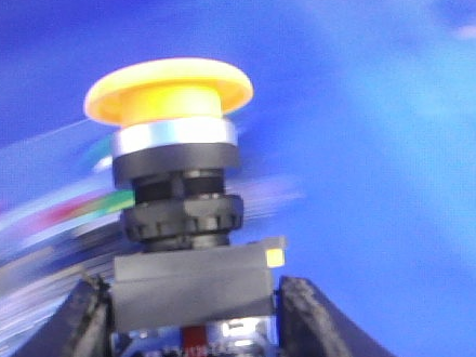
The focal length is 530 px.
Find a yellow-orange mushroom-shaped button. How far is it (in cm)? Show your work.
Position in the image: (166, 88)
Edge pixels: (85, 99), (250, 82)
Apparent size = sqrt((250 - 85)^2 + (99 - 82)^2) = 166 px
Physical size: about 3.5 cm
Depth = focal length * physical size / apparent size = 530 * 3.5 / 166 = 11.2 cm
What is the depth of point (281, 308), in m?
0.109
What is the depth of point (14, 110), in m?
0.343
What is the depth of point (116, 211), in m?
0.343
